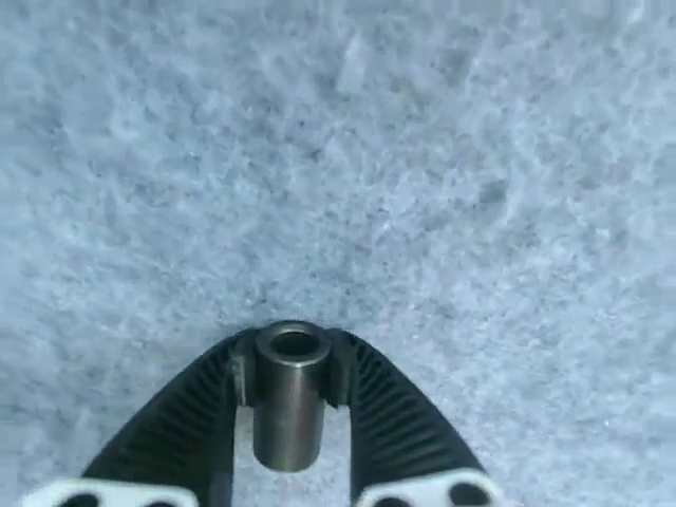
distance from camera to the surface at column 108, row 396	0.134 m
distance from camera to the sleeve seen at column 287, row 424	0.114 m
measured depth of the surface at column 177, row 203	0.108 m
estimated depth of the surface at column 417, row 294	0.117 m
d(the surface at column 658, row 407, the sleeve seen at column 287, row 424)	0.100 m
